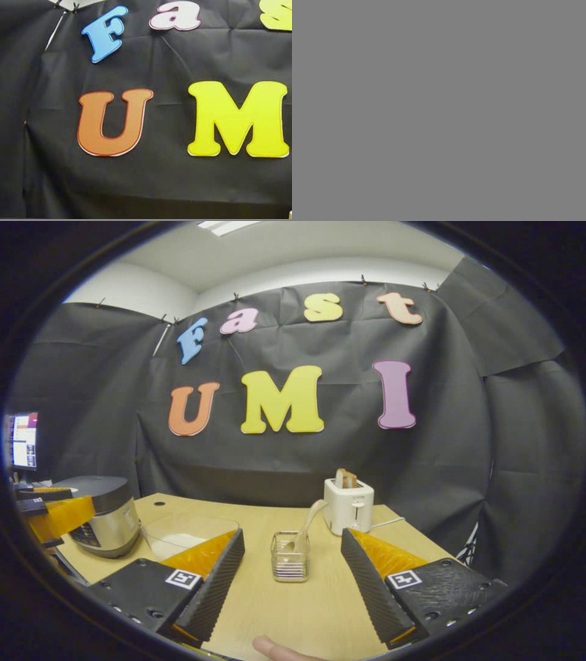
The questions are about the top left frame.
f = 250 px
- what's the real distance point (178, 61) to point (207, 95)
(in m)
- 0.202 meters
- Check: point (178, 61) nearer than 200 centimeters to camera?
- yes
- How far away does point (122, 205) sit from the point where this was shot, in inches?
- 30.2 inches
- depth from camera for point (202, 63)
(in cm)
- 84.4 centimeters
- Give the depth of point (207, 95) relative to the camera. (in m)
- 0.789 meters
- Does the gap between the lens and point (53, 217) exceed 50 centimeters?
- yes
